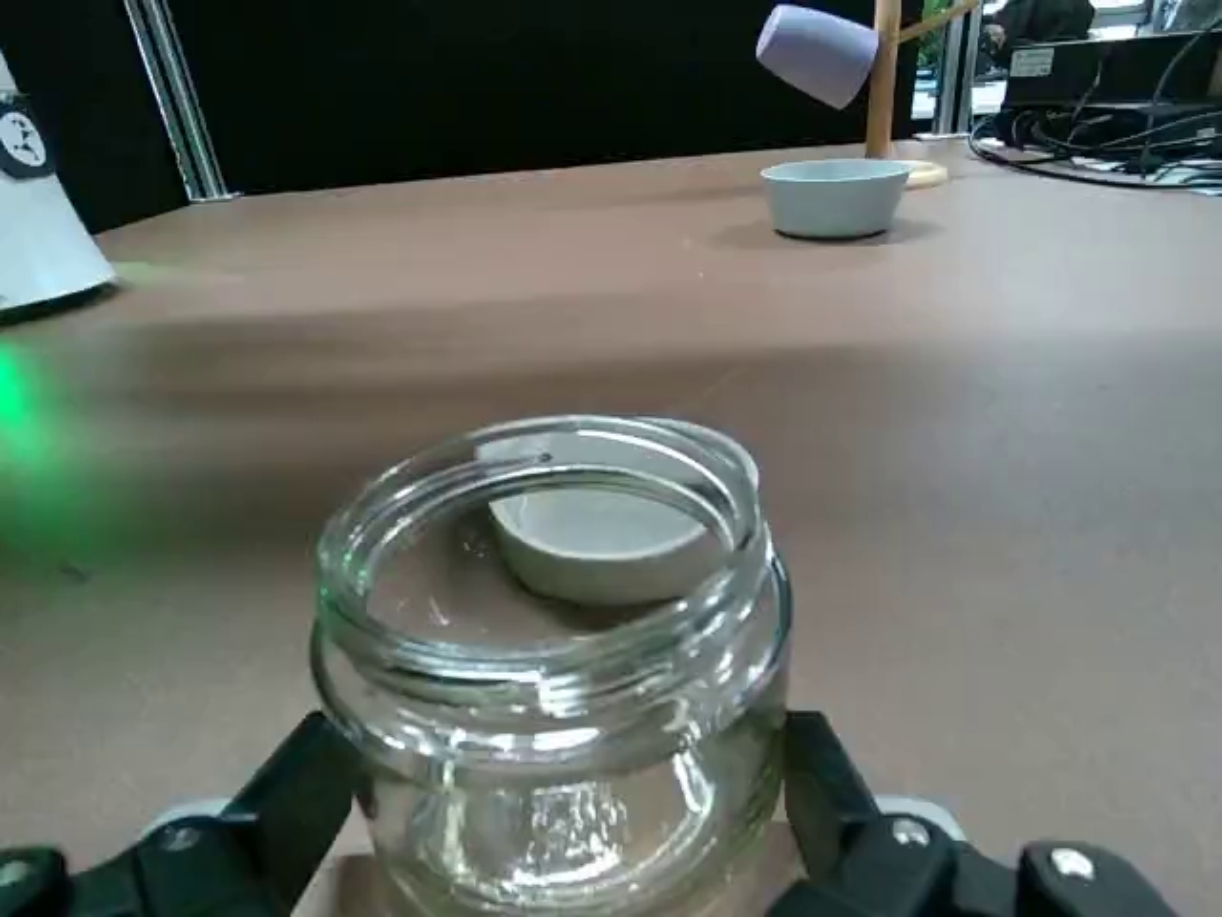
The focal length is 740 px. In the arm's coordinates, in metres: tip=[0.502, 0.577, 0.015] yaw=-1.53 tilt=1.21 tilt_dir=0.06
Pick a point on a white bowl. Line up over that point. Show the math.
White bowl: at (611, 522)
Spot straight below the gripper: (579, 769)
Error right in the picture ≈ 0.009 m
Error up in the picture ≈ 0.052 m
Picture right, in the arm's axes = (cos(yaw), sin(yaw)) = (cos(-1.53), sin(-1.53)) = (0.041, -0.999)
Picture up, in the arm's axes = (-sin(yaw), cos(yaw)) = (0.999, 0.041)
Move = error right · picture right + error up · picture up = 0.009 · (0.041, -0.999) + 0.052 · (0.999, 0.041) = (0.052, -0.007) m
Target = tip + move = (0.502, 0.577) + (0.052, -0.007) = (0.554, 0.570) m
Distance to move = √(0.052² + (-0.007)²) = 0.052 m
Already lined up (within 0.02 m)? 0.052 ≥ 0.02, so no
